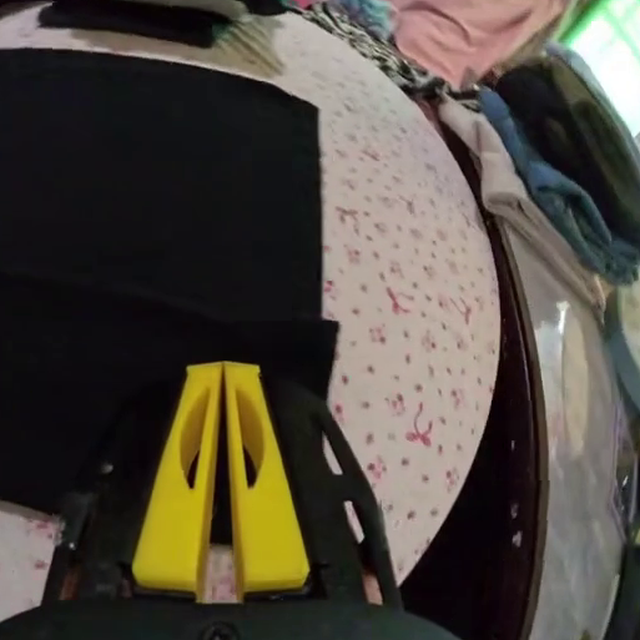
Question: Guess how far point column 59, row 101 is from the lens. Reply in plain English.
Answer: From the lens, point column 59, row 101 is about 229 mm away.

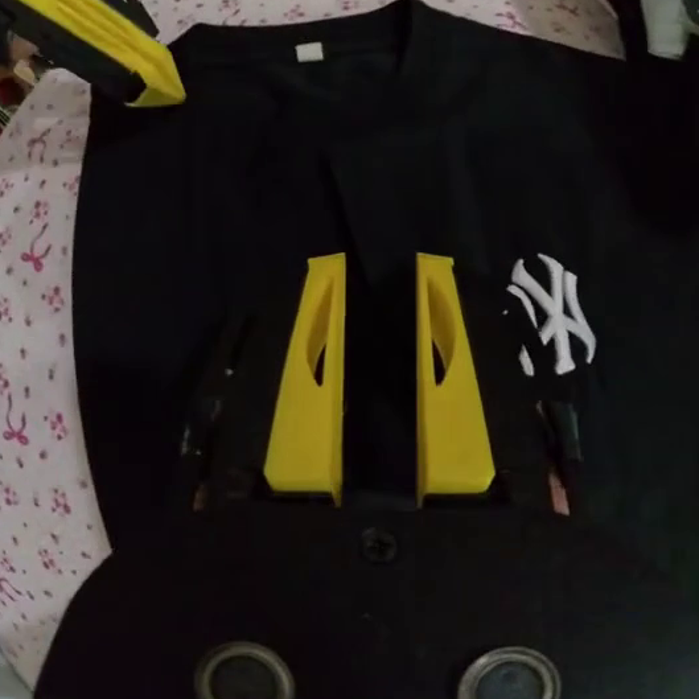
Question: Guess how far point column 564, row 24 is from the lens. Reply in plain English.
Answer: From the lens, point column 564, row 24 is about 201 mm away.

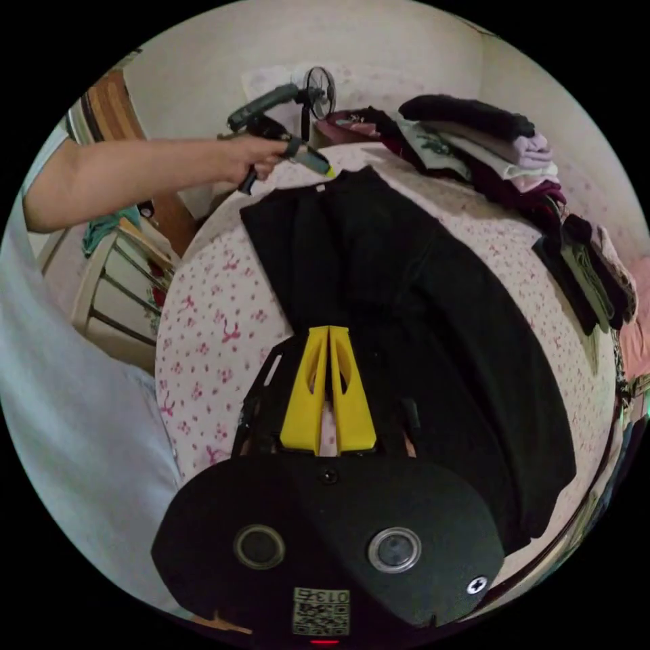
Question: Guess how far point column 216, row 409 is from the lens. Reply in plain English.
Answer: From the lens, point column 216, row 409 is about 174 mm away.

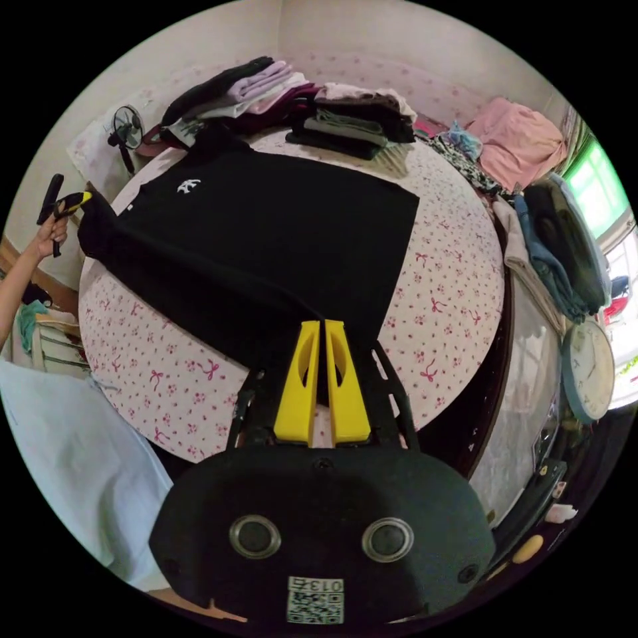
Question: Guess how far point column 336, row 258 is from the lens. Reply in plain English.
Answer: From the lens, point column 336, row 258 is about 271 mm away.

